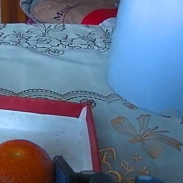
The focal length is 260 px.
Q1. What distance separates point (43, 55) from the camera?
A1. 39.0 cm.

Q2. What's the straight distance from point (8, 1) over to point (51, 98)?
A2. 92.1 cm.

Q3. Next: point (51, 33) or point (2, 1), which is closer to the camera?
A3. Point (51, 33).

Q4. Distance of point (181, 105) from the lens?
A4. 30.9 cm.

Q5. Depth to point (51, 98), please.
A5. 29.7 cm.

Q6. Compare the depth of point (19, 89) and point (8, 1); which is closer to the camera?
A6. Point (19, 89).

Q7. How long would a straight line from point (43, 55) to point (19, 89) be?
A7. 10.1 cm.

